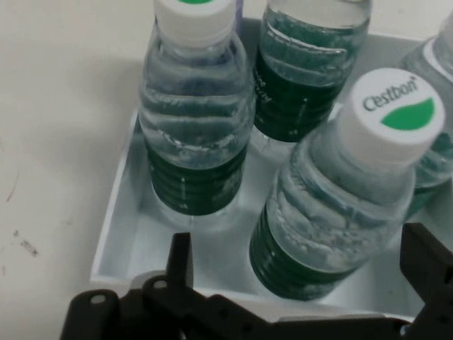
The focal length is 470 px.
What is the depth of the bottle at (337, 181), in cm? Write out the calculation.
True size ~ 5.2 cm
Opposite edges: (289, 160), (406, 211)
Size in pixels = sqrt((406 - 289)**2 + (211 - 160)**2) = 128 px
Distance = focal length * true size / size in pixels = 470 * 5.2 / 128 = 19.1 cm
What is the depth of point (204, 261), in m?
0.325
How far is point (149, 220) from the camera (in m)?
0.334
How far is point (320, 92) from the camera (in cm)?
28.5
